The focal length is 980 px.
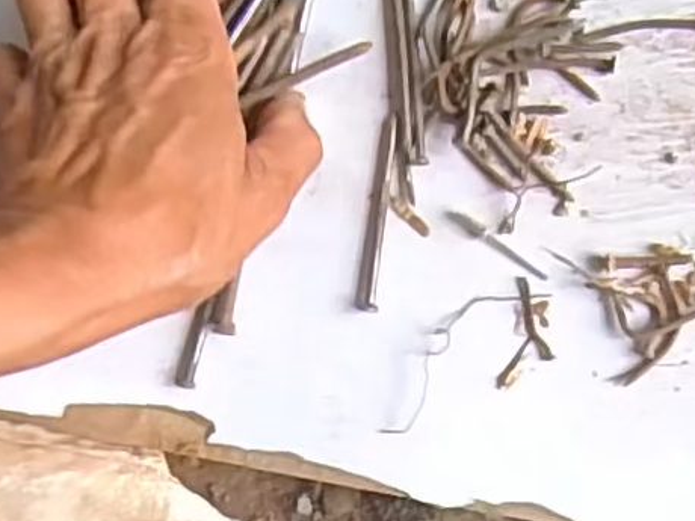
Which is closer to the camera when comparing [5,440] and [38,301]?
[38,301]

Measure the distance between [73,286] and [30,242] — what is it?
16 mm

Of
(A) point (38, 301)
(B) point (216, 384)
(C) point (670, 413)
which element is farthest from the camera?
(B) point (216, 384)

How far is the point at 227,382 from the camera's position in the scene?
377 millimetres

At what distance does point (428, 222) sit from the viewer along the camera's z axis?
36.7 centimetres

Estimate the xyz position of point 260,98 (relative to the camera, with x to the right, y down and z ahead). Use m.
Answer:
(-0.031, -0.059, 0.369)

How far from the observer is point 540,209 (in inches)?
14.09

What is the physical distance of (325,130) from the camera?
0.38 meters

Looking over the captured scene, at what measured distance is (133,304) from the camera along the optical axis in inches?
11.45

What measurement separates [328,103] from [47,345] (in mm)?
152

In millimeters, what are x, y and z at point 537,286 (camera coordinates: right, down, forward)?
(70, 9, 356)

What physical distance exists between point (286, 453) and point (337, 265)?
0.244ft

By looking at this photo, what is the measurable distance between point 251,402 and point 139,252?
10.1 cm

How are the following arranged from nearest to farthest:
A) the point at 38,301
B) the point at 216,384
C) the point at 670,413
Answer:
the point at 38,301 → the point at 670,413 → the point at 216,384

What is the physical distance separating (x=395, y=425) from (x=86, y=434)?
0.12m

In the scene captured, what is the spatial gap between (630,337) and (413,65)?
0.13 metres

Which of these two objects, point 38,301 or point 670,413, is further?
point 670,413

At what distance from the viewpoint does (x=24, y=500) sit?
14.21 inches

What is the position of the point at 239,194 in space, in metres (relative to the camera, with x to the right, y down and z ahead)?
(-0.034, -0.021, 0.317)

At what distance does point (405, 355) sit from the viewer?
1.193 ft

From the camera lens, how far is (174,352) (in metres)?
0.38

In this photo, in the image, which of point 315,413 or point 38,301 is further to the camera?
point 315,413

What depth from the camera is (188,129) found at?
315 mm
